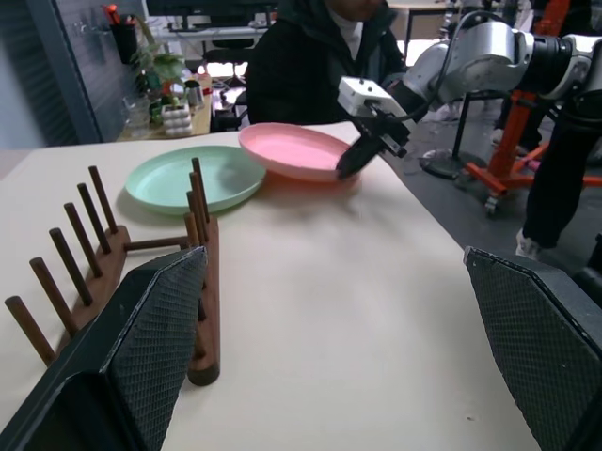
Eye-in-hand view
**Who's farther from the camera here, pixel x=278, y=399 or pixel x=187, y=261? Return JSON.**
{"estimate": "pixel x=278, y=399"}

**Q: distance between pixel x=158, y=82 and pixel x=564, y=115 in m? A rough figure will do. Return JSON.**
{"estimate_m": 1.16}

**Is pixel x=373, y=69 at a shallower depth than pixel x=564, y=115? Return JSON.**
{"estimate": false}

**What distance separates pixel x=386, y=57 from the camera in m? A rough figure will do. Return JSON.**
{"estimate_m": 1.13}

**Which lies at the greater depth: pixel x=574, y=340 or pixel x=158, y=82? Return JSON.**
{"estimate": "pixel x=158, y=82"}

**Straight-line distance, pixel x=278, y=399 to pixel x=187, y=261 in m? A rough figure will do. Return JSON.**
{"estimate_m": 0.20}

